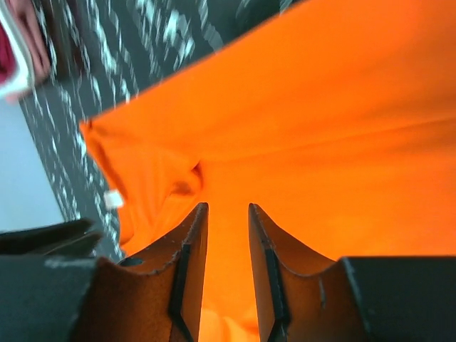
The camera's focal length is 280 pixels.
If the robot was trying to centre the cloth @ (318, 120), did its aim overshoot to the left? yes
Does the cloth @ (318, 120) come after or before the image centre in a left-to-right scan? after
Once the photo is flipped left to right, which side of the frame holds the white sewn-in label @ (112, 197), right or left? right
